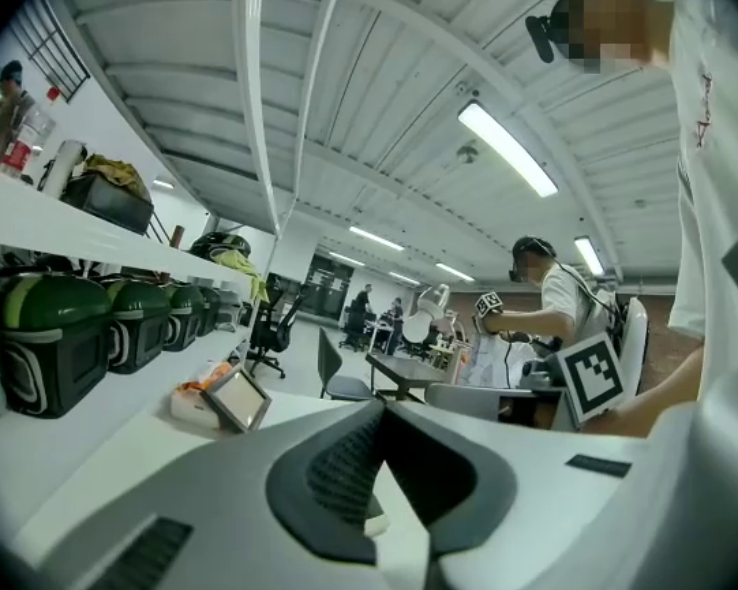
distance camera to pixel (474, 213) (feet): 9.4
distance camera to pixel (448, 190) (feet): 8.4
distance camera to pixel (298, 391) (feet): 6.8
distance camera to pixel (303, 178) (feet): 10.6
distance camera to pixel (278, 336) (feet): 6.9
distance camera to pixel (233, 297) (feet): 4.3
